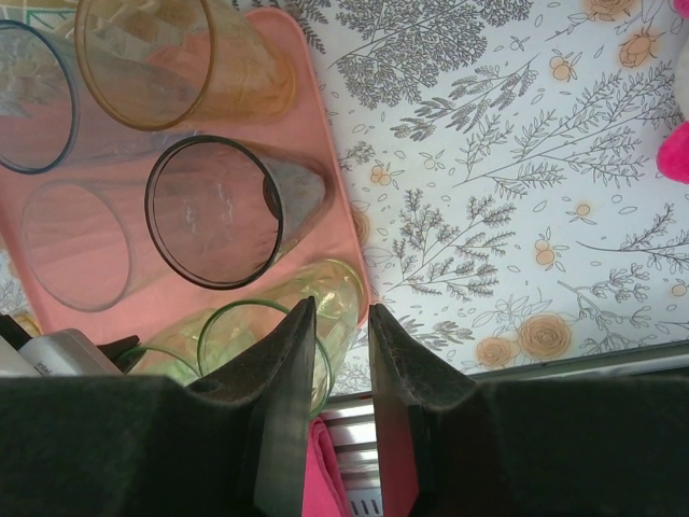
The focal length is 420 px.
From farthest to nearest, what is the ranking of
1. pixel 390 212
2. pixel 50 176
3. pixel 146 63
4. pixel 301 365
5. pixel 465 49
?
pixel 50 176 → pixel 390 212 → pixel 465 49 → pixel 146 63 → pixel 301 365

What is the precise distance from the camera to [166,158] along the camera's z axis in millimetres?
224

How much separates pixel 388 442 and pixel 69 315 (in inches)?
19.30

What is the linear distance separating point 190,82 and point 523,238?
252 mm

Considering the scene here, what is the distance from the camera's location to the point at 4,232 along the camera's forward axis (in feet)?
1.487

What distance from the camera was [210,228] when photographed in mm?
254

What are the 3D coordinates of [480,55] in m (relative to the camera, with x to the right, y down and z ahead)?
(0.095, -0.143, 0.299)

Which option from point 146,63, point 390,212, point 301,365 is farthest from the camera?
point 390,212

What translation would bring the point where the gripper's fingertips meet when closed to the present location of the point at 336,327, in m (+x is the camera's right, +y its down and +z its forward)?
(-0.004, 0.023, 0.104)

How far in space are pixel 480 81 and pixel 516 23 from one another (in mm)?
42

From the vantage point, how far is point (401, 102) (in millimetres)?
321

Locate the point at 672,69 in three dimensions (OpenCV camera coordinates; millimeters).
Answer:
(212, -122, 273)

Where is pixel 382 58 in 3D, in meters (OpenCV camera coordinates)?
(0.027, -0.149, 0.316)

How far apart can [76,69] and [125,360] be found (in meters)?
0.184

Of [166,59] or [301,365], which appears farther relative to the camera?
[166,59]

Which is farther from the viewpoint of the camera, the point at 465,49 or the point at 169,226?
the point at 465,49

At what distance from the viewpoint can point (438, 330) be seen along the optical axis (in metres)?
0.358

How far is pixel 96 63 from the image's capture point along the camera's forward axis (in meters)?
0.224

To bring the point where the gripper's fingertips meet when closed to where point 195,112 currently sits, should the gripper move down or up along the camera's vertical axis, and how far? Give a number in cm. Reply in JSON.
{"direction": "up", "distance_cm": 9.3}

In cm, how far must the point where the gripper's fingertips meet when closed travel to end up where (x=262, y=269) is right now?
8.9

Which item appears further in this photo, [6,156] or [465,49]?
[465,49]

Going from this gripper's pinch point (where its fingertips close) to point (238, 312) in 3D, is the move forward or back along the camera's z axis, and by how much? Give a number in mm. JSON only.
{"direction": "forward", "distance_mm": 88}

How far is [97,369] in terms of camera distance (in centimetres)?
16.8

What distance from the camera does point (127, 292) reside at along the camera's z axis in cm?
43.1

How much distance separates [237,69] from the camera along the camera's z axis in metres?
0.230

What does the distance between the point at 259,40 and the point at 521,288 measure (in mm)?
260

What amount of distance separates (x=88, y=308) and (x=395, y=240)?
1.114ft
